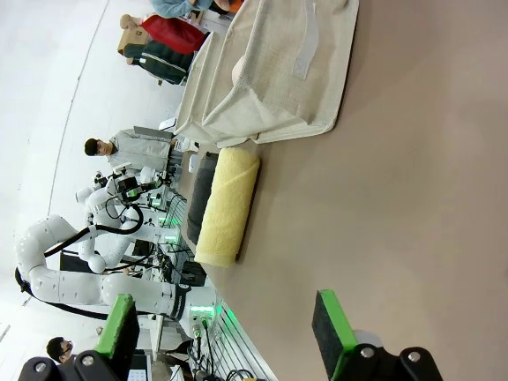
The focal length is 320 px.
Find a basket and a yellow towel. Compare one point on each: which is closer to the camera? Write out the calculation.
Basket: pixel (272, 78), depth ≈ 33.4 cm
Yellow towel: pixel (227, 205), depth ≈ 55.4 cm
Depths: 33.4 < 55.4
Closer to the camera: basket
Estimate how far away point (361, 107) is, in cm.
32.7
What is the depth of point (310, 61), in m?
0.342
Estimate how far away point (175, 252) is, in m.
2.157
